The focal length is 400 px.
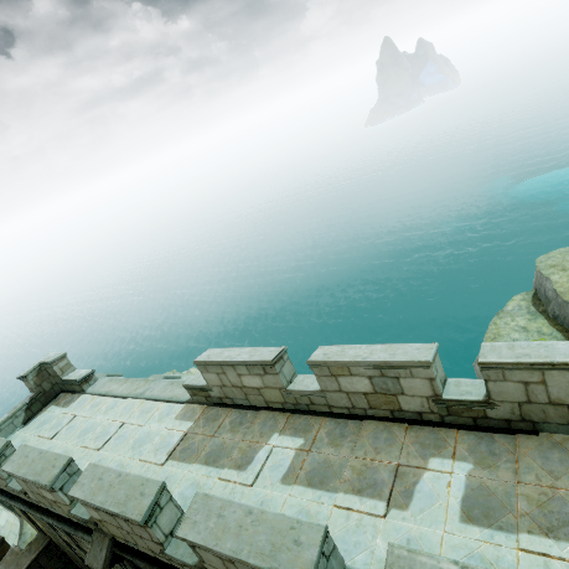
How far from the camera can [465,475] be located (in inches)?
245

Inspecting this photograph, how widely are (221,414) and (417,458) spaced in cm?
485

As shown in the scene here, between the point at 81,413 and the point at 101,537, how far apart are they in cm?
571

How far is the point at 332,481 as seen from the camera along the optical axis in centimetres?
704

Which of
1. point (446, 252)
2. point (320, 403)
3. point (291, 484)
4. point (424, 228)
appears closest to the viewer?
point (291, 484)

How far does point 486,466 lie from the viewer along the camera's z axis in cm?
622

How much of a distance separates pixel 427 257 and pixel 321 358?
67.3 m

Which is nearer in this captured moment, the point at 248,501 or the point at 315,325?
the point at 248,501

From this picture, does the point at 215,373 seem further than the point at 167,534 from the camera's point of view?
Yes

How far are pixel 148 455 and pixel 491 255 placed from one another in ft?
211

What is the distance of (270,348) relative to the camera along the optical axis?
8965mm

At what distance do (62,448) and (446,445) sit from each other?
1022 centimetres

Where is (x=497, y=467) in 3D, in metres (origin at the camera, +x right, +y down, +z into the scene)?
(3.19, 2.75, 6.14)

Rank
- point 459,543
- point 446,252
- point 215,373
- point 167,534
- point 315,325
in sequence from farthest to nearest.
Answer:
point 446,252 > point 315,325 > point 215,373 > point 167,534 > point 459,543

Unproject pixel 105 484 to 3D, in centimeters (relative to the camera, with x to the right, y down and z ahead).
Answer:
(-317, 353, 720)

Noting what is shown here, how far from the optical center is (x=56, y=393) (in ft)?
47.7

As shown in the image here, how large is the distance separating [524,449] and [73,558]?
13.9 metres

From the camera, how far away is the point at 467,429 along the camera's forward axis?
22.4 feet

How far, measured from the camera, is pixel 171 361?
76.0 m

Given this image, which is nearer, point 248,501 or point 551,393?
point 551,393

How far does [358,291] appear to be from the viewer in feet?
214

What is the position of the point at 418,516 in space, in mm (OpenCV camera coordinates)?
(1950, 3377, 6005)

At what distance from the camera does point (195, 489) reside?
8.11m
